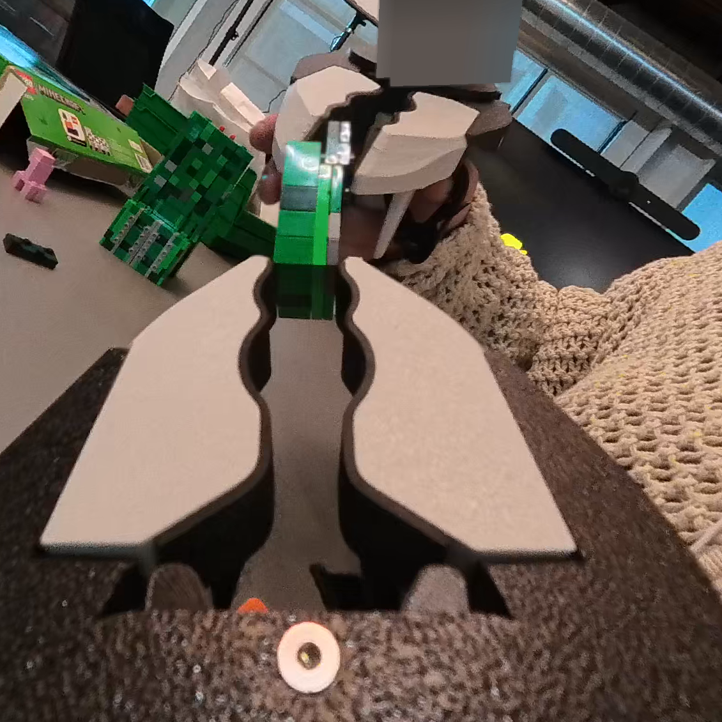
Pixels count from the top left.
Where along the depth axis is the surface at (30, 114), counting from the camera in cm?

roughly 41.0 cm

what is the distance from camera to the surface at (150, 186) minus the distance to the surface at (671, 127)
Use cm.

roughly -333.5 cm

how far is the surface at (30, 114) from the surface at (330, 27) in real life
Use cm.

roughly 451.3 cm

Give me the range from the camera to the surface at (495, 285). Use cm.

roughly 34.3 cm

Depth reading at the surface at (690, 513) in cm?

roughly 16.8 cm

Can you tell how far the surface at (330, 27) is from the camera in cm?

roughly 406.4 cm

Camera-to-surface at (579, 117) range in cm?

roughly 403.2 cm

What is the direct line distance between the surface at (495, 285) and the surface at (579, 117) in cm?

roughly 443.2 cm

